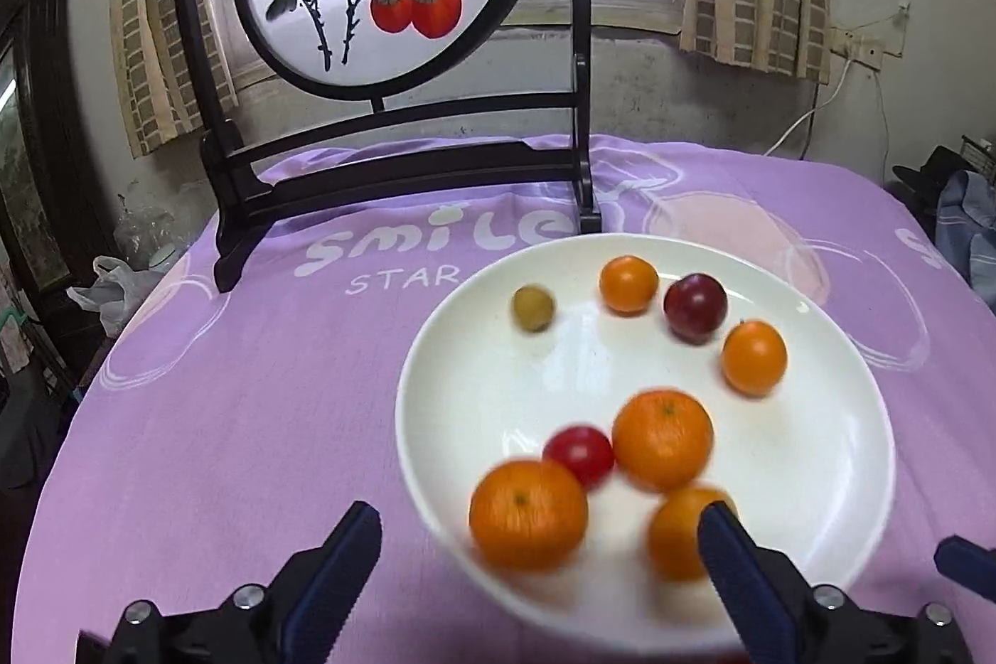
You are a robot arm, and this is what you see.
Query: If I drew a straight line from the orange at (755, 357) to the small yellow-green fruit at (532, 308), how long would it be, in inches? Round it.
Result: 5 in
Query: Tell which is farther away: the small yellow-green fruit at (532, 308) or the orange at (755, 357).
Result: The small yellow-green fruit
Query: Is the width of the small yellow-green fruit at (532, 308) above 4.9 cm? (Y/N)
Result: N
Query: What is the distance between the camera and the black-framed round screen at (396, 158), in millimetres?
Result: 340 mm
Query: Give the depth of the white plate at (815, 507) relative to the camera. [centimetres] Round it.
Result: 18 cm
